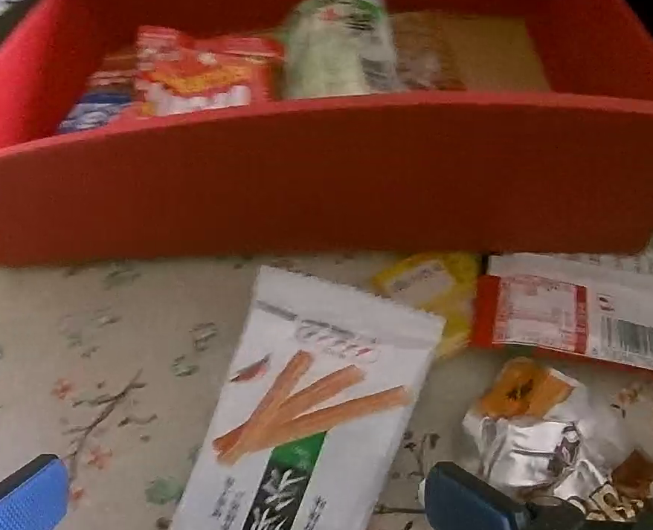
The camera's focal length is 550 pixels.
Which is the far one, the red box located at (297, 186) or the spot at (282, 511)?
The red box located at (297, 186).
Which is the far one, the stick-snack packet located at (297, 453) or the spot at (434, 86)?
The spot at (434, 86).
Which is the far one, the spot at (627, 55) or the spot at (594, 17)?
The spot at (594, 17).
